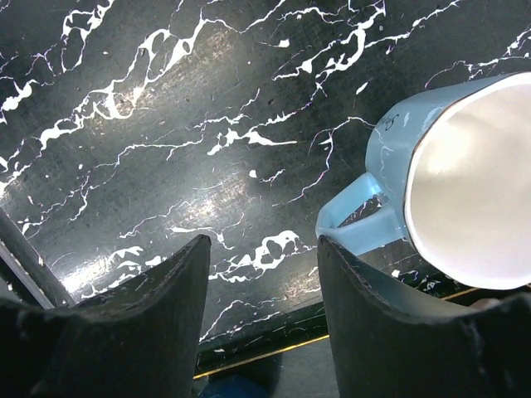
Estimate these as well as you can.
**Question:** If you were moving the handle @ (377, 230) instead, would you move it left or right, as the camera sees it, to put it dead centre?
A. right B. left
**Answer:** B.

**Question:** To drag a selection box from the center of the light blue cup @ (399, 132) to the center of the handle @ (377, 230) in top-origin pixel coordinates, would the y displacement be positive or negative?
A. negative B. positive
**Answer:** B.

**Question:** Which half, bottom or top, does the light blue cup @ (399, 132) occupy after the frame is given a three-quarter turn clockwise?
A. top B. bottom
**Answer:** A.

